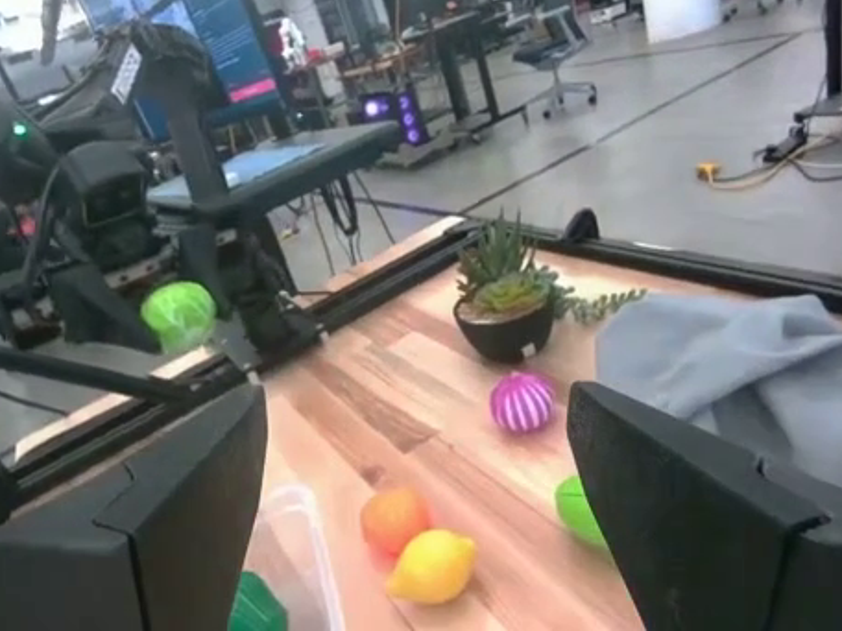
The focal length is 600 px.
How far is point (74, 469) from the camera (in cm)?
69.9
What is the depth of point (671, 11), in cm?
548.6
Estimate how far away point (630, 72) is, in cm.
534.9
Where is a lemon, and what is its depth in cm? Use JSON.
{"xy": [431, 574], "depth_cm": 38.2}
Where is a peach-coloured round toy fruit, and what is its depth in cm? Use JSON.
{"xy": [394, 513], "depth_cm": 43.5}
